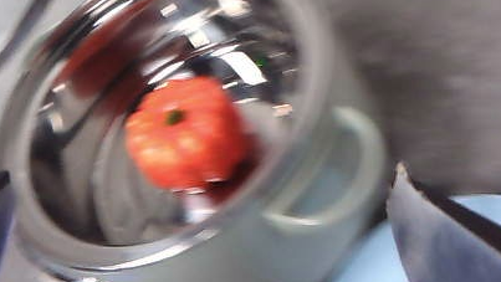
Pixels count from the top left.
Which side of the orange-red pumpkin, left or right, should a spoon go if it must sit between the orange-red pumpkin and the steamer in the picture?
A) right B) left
A) right

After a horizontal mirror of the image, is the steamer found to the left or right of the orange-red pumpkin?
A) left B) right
A) left

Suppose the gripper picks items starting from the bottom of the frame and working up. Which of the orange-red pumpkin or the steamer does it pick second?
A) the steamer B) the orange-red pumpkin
B) the orange-red pumpkin

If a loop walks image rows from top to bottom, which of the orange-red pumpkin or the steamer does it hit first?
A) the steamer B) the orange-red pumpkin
B) the orange-red pumpkin

